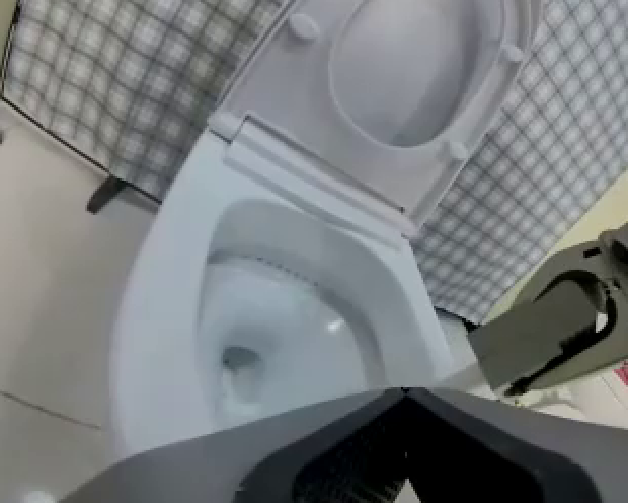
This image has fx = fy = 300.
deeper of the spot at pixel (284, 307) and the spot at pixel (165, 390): spot at pixel (284, 307)
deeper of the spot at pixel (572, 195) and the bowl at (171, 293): spot at pixel (572, 195)
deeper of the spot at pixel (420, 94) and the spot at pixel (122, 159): spot at pixel (122, 159)
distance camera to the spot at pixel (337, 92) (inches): 17.0
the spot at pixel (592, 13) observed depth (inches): 17.7
